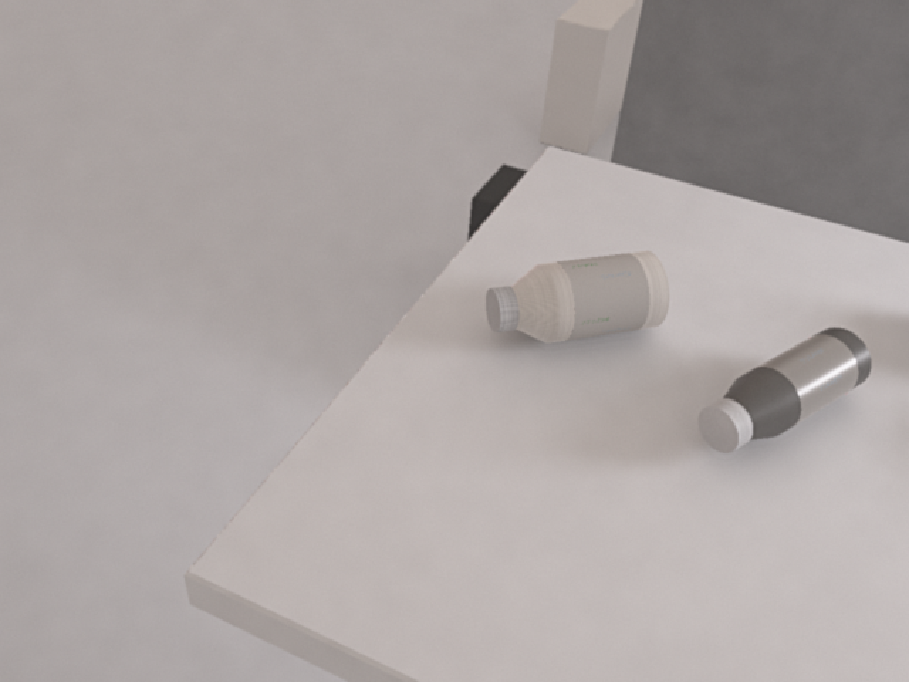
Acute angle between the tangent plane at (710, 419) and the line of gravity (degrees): 0
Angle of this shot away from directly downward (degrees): 50
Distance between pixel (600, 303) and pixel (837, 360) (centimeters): 15.2
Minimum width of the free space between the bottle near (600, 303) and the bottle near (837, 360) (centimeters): 7.1
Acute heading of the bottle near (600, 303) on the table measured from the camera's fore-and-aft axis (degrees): 70
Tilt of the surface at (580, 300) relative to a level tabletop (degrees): 53
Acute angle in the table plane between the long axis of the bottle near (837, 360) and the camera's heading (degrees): 50
